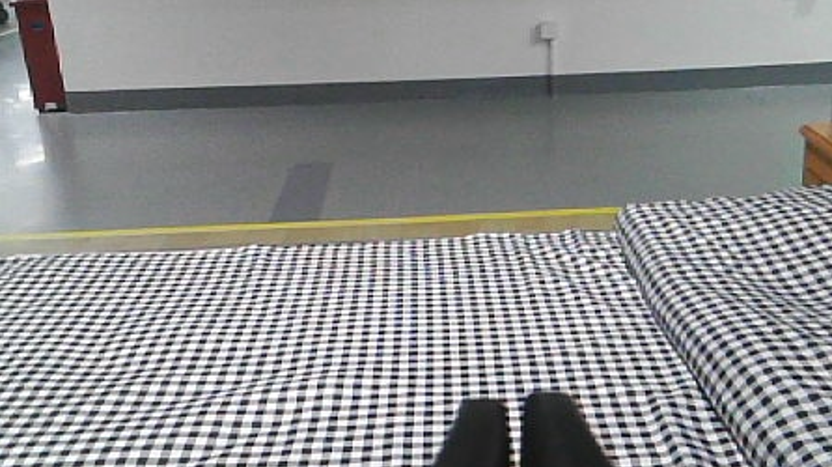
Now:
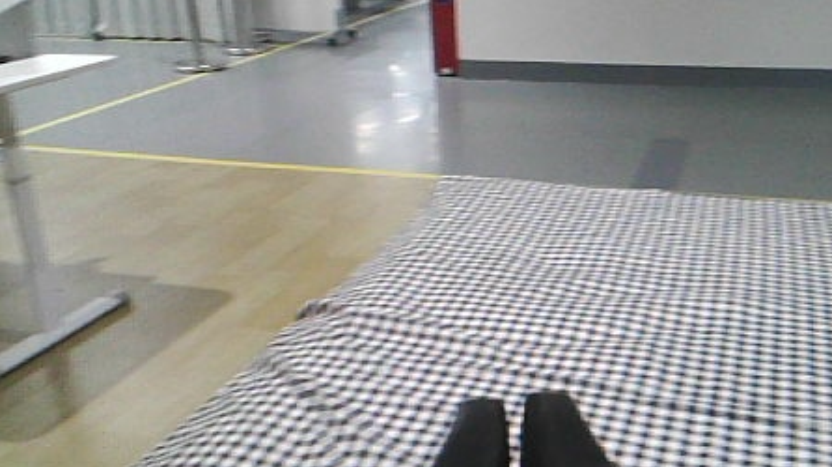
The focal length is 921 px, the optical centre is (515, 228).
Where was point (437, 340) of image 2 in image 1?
out of view
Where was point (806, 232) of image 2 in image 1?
[416, 277]
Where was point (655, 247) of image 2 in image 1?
[243, 322]
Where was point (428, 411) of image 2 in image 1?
out of view
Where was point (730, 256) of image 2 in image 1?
[329, 322]
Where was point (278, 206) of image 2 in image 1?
out of view
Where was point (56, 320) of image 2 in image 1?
out of view
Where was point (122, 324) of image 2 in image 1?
out of view
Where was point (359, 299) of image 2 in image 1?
out of view
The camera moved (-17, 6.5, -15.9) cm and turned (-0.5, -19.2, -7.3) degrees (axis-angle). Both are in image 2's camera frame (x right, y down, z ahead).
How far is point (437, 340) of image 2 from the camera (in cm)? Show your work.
Same point in image 1: out of view, so can't triangulate
Estimated depth: about 116.7 cm
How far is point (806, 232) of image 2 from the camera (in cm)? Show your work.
Same point in image 1: (416, 277)
Lens distortion: small
Corrected for the turn = (416, 277) rotated by (0.5, 19.2, 7.3) degrees = (723, 277)
Parallax in x = 723 - 806 = -83 px
Pixels from centre = 723 - 515 = 208 px
Depth = (focal length * move right - pixels from centre * move ahead) / parallax = (921 * (-17) - 208 * (-15.9)) / (-83) = (-15657 - (-3307.2)) / (-83) = -12349.8 / (-83) = 148.8 cm
